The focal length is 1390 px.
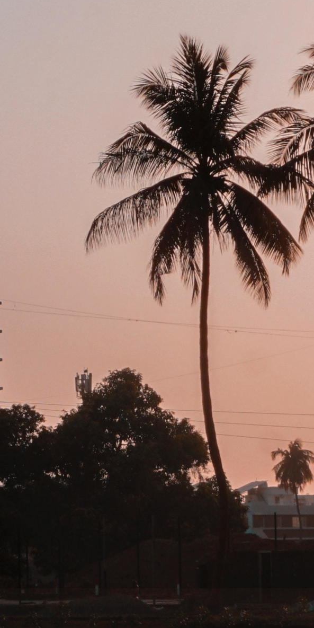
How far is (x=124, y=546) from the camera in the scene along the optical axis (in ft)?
232

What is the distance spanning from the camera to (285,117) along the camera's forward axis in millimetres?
35853

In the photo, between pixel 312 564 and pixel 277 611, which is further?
pixel 312 564

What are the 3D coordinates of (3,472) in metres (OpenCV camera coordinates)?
(-8.14, 8.37, 72.99)

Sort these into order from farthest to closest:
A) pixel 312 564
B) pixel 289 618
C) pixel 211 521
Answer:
pixel 211 521 → pixel 312 564 → pixel 289 618

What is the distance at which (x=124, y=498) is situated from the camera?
70504mm

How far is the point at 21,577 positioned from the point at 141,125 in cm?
3024

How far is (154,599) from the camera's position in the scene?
158 ft

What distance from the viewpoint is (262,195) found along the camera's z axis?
3548 centimetres

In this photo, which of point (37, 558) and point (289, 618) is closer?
point (289, 618)

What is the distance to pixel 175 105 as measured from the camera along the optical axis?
3580 centimetres

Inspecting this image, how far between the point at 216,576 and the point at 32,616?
4797 millimetres

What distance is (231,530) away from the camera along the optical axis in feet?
258

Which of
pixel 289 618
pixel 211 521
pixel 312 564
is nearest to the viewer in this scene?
pixel 289 618

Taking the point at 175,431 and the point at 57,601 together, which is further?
the point at 175,431

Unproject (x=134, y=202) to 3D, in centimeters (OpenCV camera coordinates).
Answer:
(-57, -280, 3574)

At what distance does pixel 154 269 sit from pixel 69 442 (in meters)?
37.3

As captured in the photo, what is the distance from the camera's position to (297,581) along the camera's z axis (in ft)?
145

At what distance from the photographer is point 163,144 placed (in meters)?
35.7

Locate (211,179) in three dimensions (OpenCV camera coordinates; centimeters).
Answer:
(136, -335, 3559)

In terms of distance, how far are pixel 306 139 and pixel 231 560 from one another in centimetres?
1775

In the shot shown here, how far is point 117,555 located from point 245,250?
1435 inches

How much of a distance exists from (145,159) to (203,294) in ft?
12.2
